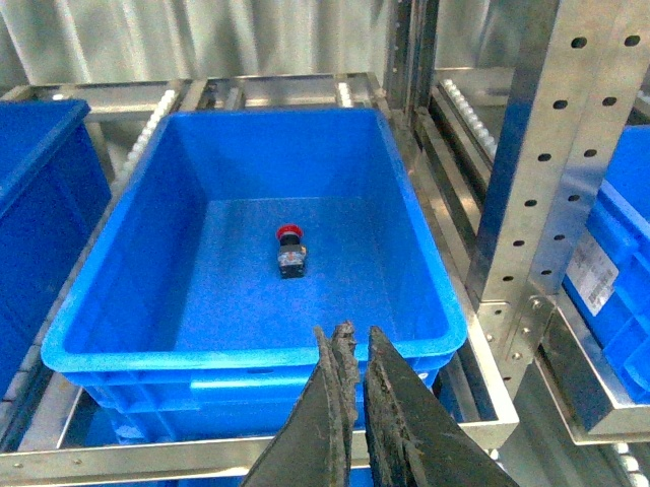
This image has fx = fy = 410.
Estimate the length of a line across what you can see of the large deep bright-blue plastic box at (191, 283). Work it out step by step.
Real size ≈ 33.9 cm
Endpoints: (52, 327), (421, 212)
Apparent size = √((421 − 52)² + (327 − 212)²) = 387 px
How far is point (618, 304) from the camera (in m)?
0.427
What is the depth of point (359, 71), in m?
1.148
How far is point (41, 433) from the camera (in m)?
0.393
